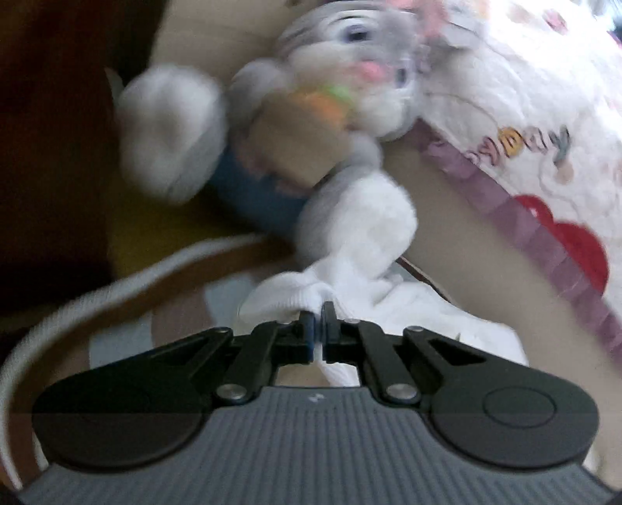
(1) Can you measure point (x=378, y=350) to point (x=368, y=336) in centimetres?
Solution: 1.0 cm
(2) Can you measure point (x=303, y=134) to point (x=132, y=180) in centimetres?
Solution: 15.2 cm
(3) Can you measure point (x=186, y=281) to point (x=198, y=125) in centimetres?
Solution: 13.0 cm
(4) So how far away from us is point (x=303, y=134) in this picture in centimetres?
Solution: 23.1 cm
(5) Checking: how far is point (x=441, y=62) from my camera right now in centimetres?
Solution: 33.6 cm
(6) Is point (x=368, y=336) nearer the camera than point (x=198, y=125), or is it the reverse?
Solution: point (x=368, y=336)
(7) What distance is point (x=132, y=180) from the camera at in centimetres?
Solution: 21.0 cm
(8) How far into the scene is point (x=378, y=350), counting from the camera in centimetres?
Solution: 7.9 cm
